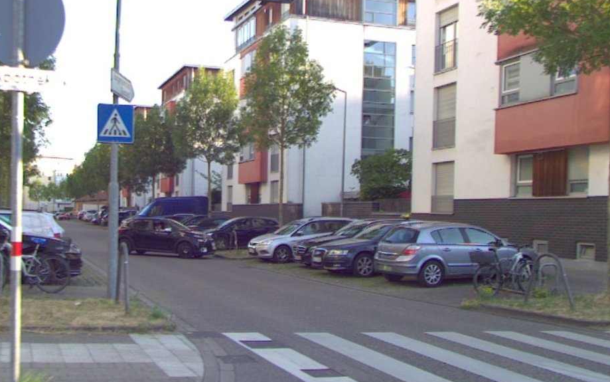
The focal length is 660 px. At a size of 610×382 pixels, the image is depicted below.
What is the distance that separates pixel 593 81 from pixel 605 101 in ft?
2.21

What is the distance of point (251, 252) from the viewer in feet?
77.3

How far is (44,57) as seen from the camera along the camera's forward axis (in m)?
4.11

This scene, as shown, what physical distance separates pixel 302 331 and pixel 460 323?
2.88 metres

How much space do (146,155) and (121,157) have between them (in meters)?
2.12

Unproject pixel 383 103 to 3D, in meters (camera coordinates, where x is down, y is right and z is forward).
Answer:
(-5.01, 4.56, 41.69)

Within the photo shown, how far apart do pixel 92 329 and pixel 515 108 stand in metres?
17.3

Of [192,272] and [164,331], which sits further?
[192,272]

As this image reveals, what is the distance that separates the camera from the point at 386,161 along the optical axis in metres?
32.0

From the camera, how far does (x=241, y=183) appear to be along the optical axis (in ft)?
152

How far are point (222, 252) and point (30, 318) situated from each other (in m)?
18.2

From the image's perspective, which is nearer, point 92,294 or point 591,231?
point 92,294

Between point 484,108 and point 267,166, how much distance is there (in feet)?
64.1

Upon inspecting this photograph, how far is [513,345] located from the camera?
28.8ft

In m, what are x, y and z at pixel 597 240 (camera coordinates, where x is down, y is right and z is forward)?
(1.36, 7.87, 19.88)

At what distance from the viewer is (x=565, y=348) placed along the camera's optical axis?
28.6ft

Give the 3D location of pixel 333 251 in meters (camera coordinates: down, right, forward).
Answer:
(1.57, 0.72, 18.20)

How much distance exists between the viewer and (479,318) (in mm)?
11235

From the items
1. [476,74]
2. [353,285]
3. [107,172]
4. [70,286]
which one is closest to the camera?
[70,286]

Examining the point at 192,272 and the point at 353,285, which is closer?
the point at 353,285

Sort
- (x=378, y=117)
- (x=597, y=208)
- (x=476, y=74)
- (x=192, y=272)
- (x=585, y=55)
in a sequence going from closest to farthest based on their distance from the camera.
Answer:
(x=585, y=55)
(x=192, y=272)
(x=597, y=208)
(x=476, y=74)
(x=378, y=117)

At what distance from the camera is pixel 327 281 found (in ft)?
55.7

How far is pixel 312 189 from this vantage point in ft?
130
